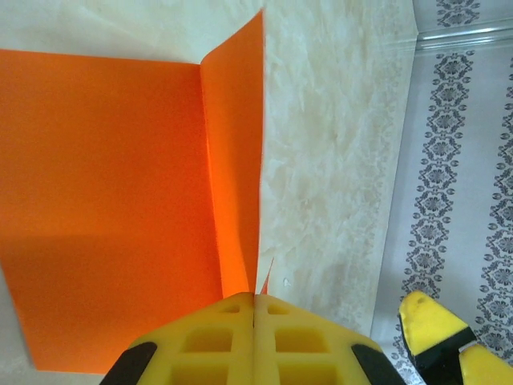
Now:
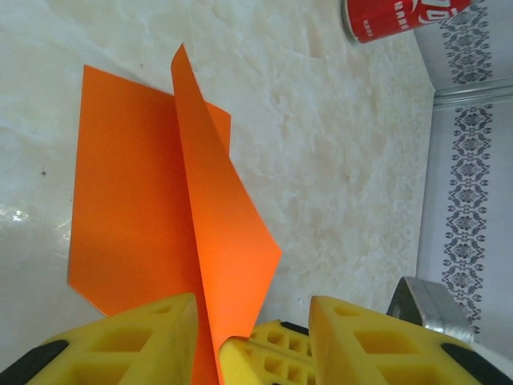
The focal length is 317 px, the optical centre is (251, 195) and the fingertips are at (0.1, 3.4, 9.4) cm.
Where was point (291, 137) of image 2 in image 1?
[279, 91]
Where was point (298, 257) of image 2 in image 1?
[284, 234]
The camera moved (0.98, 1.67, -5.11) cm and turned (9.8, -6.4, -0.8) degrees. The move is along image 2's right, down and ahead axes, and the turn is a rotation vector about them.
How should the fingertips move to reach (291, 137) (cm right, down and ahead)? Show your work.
Match in image 1: (279, 91)
Lens distortion: small
Corrected for the turn = (279, 91) rotated by (-9.8, 6.4, 0.8) degrees = (314, 148)
Parallax in x = 314 − 291 = 23 px
Pixels from centre = 314 − 251 = 63 px
Depth = (focal length × move right − pixels from centre × move ahead) / parallax = (317 × 0.98 − 63 × (-5.11)) / 23 = (310.66 − (-321.93)) / 23 = 632.59 / 23 = 27.5 cm
Right of the camera = (x − centre x) × depth / focal length = (291 − 251) × 27.5 / 317 = 3.5 cm
Down from the camera = (y − centre y) × depth / focal length = (137 − 195) × 27.5 / 317 = -5.0 cm
Offset = (right, down, depth) − fingertips = (3.5, -5.0, 27.5) − (0.1, 3.4, 9.4) = (3.4, -8.4, 18.1) cm
Between the fingers? no
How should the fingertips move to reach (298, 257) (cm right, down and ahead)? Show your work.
Match in image 1: (284, 234)
Lens distortion: small
Corrected for the turn = (284, 234) rotated by (-9.8, 6.4, 0.8) degrees = (321, 293)
Parallax in y = 293 − 257 = 36 px
Pixels from centre = 293 − 195 = 98 px
Depth = (focal length × move down − pixels from centre × move ahead) / parallax = (317 × 1.67 − 98 × (-5.11)) / 36 = (529.39 − (-500.78)) / 36 = 1030.17 / 36 = 28.6 cm
Right of the camera = (x − centre x) × depth / focal length = (298 − 251) × 28.6 / 317 = 4.2 cm
Down from the camera = (y − centre y) × depth / focal length = (257 − 195) × 28.6 / 317 = 5.6 cm
Offset = (right, down, depth) − fingertips = (4.2, 5.6, 28.6) − (0.1, 3.4, 9.4) = (4.1, 2.2, 19.2) cm
Between the fingers? no
